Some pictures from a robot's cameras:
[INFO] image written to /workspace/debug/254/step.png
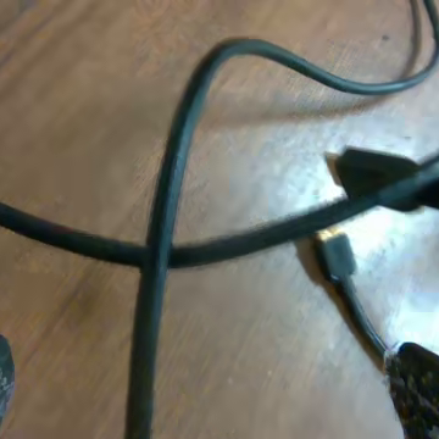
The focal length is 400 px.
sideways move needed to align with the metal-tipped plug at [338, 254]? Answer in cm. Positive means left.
-6.0

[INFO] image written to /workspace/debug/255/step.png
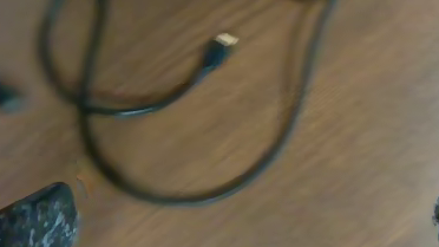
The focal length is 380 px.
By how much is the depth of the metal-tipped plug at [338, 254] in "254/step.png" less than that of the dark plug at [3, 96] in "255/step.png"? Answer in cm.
9.0

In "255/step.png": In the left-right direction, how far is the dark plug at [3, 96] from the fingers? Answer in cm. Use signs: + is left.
19.0

